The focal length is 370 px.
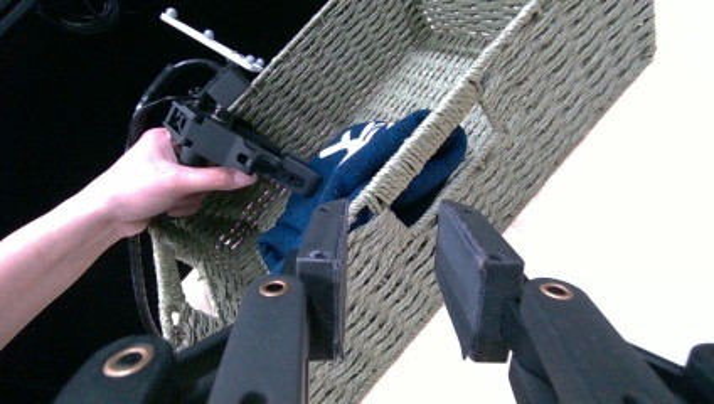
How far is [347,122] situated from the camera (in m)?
0.46

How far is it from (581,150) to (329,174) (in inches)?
8.09

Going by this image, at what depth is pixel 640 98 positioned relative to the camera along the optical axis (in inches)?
10.41

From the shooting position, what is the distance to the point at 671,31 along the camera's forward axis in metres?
0.28

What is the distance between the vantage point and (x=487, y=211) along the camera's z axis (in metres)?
0.25

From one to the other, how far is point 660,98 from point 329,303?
0.986ft

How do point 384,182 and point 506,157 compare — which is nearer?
point 384,182

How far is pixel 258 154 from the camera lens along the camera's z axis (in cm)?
30.4

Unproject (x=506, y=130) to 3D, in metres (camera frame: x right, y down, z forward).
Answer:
(0.093, -0.044, 0.228)

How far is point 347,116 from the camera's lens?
0.46m

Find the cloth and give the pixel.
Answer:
(371, 152)

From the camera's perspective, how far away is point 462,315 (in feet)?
0.27

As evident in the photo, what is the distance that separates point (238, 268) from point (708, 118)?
0.42 meters

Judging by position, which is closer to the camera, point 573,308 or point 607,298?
point 573,308

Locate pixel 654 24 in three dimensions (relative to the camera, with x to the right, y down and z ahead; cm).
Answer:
(20.9, -12.4, 25.5)

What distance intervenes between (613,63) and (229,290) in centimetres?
36.1

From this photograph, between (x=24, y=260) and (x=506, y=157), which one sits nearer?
(x=506, y=157)

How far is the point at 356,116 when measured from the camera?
1.509ft
